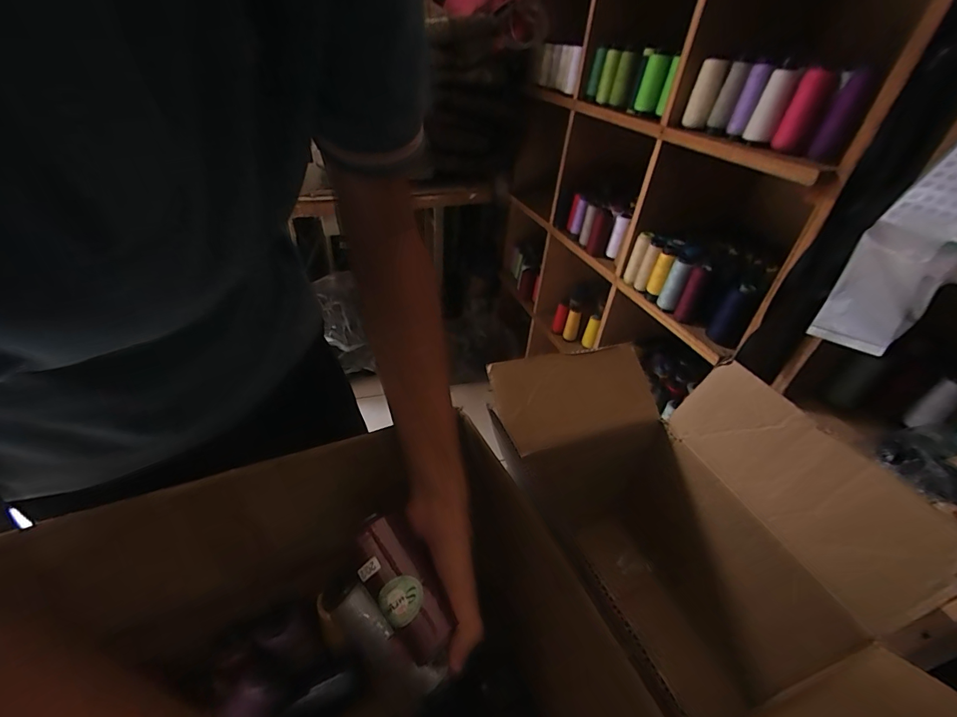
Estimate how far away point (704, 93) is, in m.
0.70
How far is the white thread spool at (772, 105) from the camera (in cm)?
63.0
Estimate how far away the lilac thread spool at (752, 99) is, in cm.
65.5
